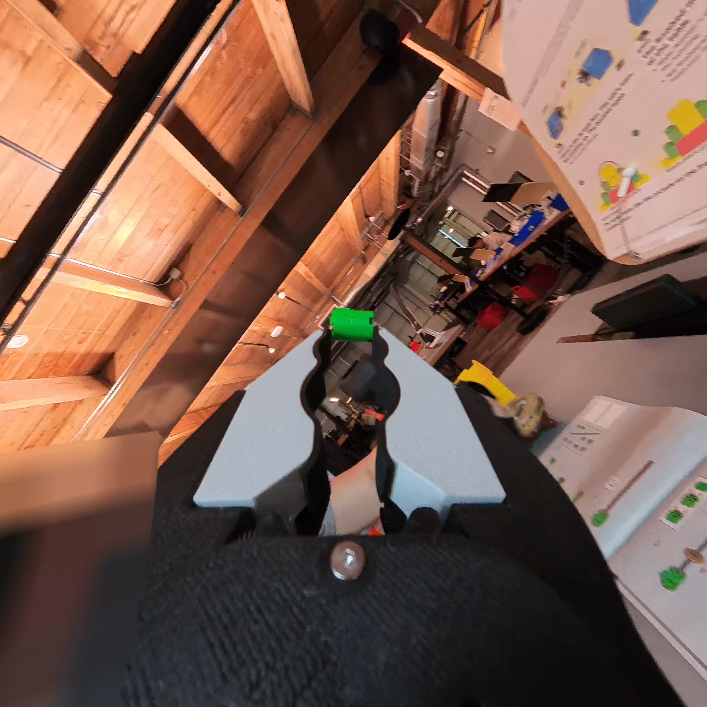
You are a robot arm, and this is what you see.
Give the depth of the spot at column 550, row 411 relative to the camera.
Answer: About 53.1 cm from the camera.
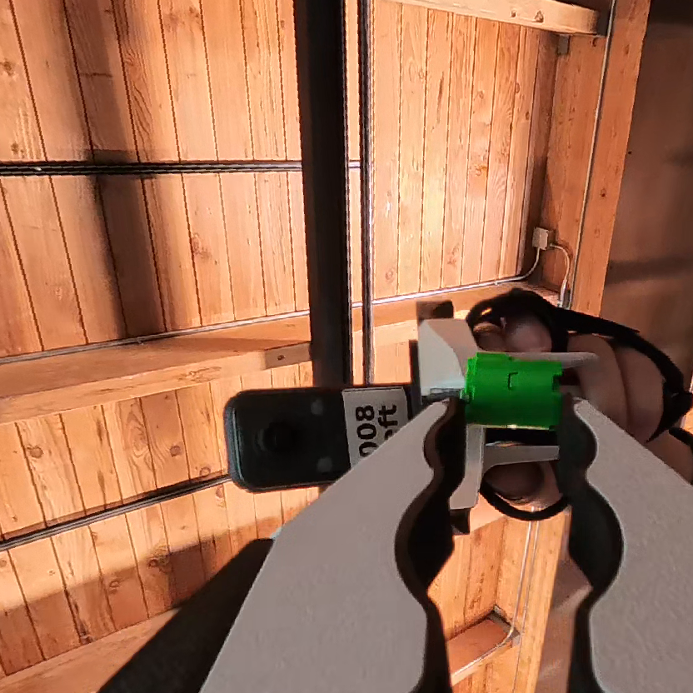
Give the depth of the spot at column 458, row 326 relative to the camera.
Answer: About 21.4 cm from the camera.
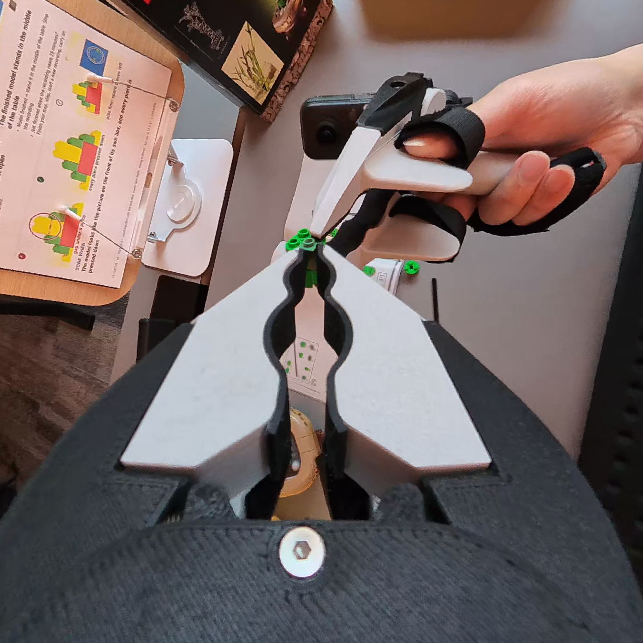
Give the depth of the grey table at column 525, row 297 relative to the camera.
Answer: About 40.5 cm from the camera.
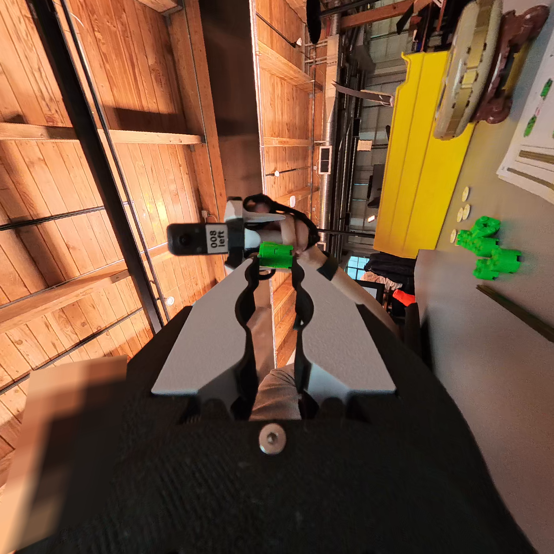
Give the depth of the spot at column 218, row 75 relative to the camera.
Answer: About 262.2 cm from the camera.
